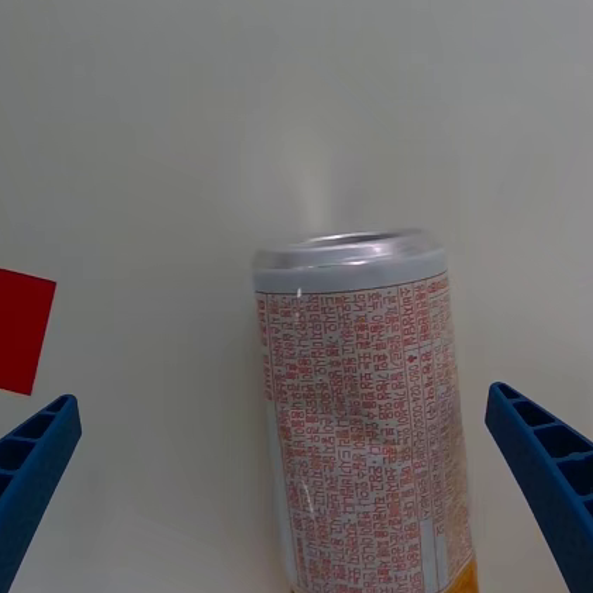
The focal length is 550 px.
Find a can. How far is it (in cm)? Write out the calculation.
Location: (364, 423)
Edges: (275, 477), (463, 458)
Size in the image = sqrt((463 - 275)^2 + (477 - 458)^2) = 189 px
Actual size ≈ 4.8 cm
Distance = focal length * actual size / size in the image = 550 * 4.8 / 189 = 14.0 cm
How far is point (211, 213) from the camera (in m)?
0.17
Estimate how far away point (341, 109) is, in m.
0.17
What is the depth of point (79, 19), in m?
0.16
